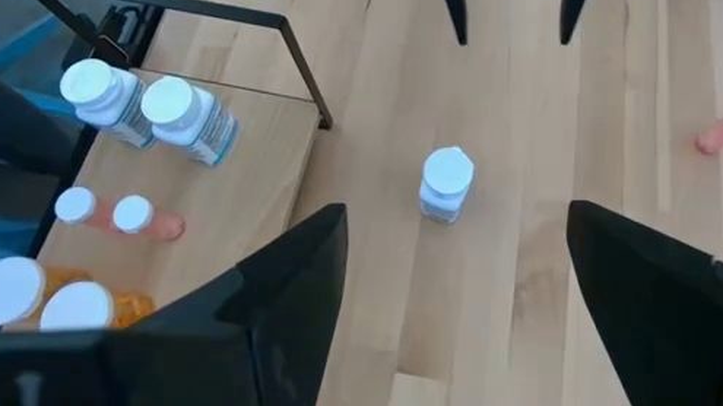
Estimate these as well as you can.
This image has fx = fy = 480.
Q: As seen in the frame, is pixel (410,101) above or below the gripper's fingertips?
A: above
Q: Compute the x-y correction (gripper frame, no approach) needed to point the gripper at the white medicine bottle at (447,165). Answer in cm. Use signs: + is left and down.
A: [-1.3, 9.6]
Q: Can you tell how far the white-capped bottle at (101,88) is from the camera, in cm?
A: 36.2
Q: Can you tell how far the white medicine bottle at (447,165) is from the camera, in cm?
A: 38.2
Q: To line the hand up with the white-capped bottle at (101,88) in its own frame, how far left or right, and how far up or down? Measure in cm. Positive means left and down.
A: [25.5, 3.2]
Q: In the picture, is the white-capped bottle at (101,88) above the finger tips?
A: yes
